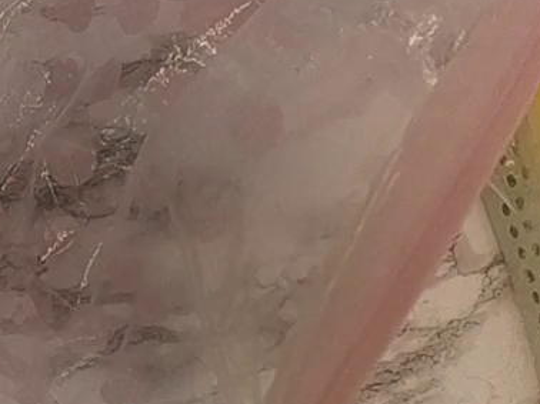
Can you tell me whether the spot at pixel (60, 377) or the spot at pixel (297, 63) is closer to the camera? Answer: the spot at pixel (60, 377)
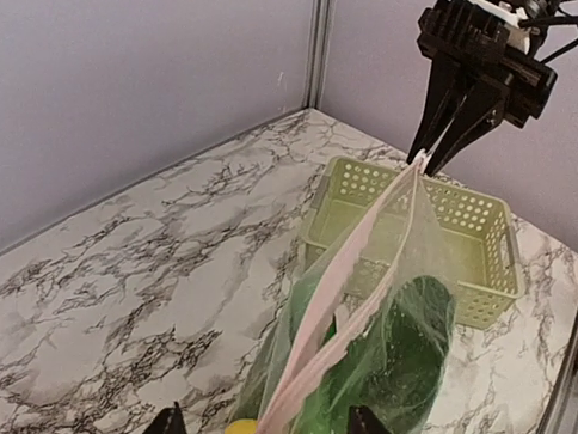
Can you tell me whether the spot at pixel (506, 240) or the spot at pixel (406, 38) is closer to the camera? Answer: the spot at pixel (506, 240)
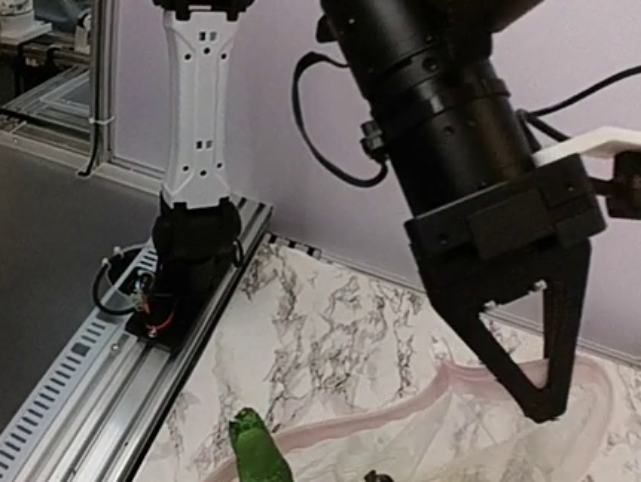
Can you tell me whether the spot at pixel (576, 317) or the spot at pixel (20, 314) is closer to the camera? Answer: the spot at pixel (576, 317)
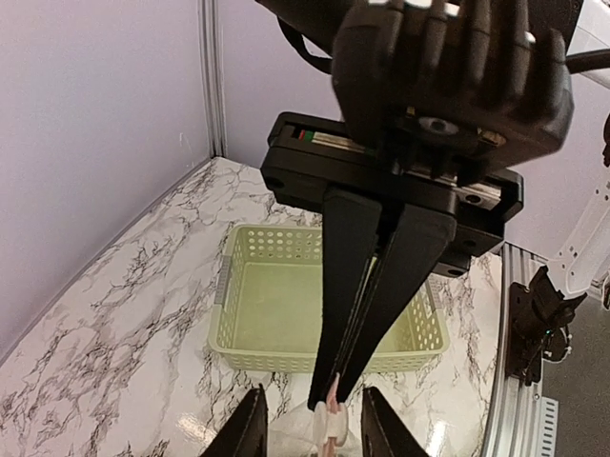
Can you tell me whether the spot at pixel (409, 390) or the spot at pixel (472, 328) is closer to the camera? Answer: the spot at pixel (409, 390)
